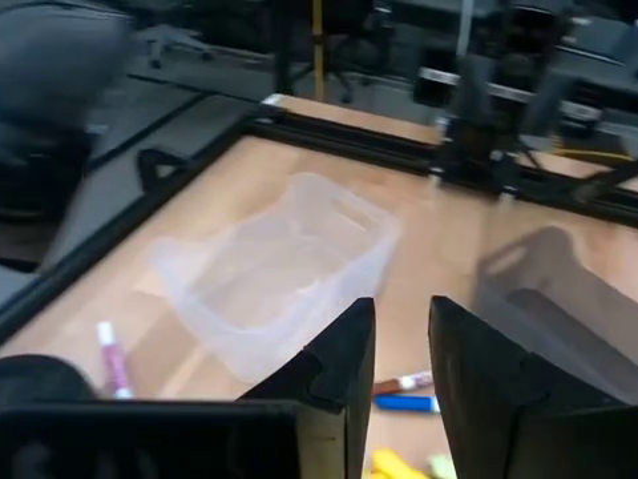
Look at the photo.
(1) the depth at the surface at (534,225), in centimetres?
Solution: approx. 55.1 centimetres
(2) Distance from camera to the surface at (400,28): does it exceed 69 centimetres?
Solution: yes
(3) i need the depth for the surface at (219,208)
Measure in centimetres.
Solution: approx. 55.0 centimetres
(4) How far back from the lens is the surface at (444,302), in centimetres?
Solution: approx. 9.9 centimetres
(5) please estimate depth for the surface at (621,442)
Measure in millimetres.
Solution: approx. 36 millimetres
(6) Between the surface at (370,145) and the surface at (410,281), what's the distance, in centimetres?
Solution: approx. 28.1 centimetres
